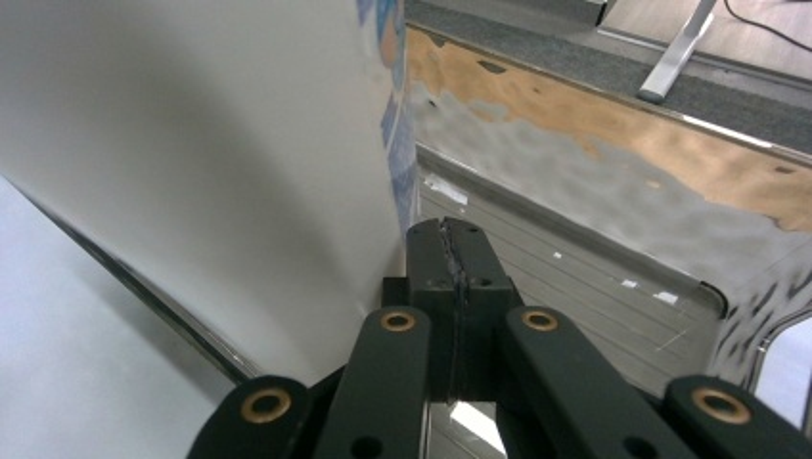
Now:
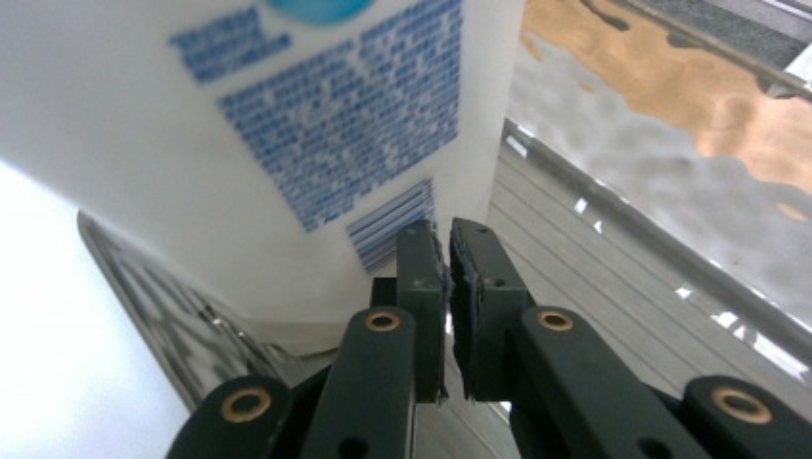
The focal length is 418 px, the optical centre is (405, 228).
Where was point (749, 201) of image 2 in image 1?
[468, 119]
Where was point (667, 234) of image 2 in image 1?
[448, 162]
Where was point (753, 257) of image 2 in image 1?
[491, 159]
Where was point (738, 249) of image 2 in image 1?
[483, 157]
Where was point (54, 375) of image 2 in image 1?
out of view
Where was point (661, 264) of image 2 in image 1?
[444, 181]
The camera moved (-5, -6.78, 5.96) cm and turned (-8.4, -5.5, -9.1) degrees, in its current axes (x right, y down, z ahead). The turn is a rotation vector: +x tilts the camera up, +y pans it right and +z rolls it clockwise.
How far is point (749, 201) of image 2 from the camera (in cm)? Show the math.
Match in image 1: (468, 119)
Lens distortion: small
Corrected for the turn = (468, 119) rotated by (8.4, 5.5, 9.1) degrees = (537, 63)
Disparity in x = 537 - 749 = -212 px
Pixels from centre = 537 - 405 = 132 px
Depth = (focal length × move right - pixels from centre × move ahead) / disparity = (418 × (-5) - 132 × 5.96) / (-212) = (-2090 - 786.72) / (-212) = -2876.72 / (-212) = 13.6 cm
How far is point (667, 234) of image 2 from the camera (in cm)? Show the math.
Match in image 1: (448, 162)
Lens distortion: small
Corrected for the turn = (448, 162) rotated by (8.4, 5.5, 9.1) degrees = (507, 107)
Disparity in x = 507 - 667 = -160 px
Pixels from centre = 507 - 405 = 102 px
Depth = (focal length × move right - pixels from centre × move ahead) / disparity = (418 × (-5) - 102 × 5.96) / (-160) = (-2090 - 607.92) / (-160) = -2697.92 / (-160) = 16.9 cm
